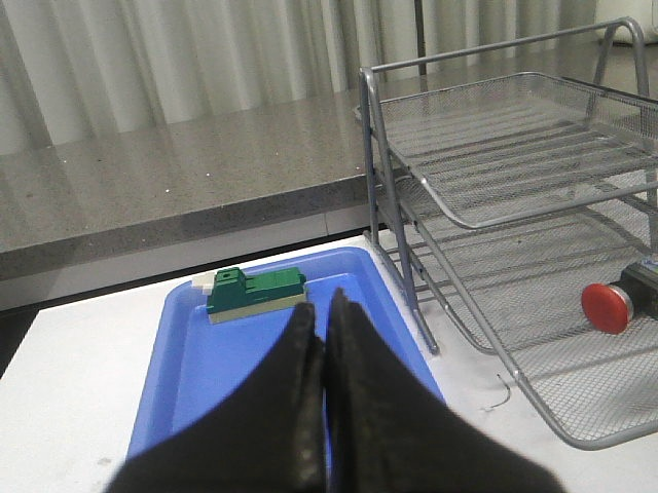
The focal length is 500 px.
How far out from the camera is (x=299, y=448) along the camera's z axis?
6.5 centimetres

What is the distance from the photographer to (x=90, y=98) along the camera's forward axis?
3.993 feet

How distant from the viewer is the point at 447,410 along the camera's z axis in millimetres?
75

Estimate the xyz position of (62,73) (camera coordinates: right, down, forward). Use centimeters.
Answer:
(-61.9, -34.8, 117.6)

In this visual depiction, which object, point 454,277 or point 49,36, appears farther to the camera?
point 49,36

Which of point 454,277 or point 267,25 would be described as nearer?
point 454,277

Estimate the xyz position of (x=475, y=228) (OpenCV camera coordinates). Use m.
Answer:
(0.115, 0.004, 0.398)

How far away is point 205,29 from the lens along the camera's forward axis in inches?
47.74

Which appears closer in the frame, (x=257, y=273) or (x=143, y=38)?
(x=257, y=273)

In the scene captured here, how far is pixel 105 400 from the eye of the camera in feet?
1.697

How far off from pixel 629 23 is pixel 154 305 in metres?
0.637

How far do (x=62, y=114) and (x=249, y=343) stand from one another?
92.6cm

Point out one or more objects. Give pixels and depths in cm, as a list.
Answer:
- blue tray (185, 358): 55.2 cm
- green-and-white block (254, 293): 59.5 cm

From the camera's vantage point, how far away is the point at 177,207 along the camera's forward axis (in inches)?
28.21

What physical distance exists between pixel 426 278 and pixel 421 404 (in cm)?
42.6

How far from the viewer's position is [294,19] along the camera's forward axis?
4.001 feet

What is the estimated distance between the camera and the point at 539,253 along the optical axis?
61.8cm

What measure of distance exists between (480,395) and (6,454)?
43.8 centimetres
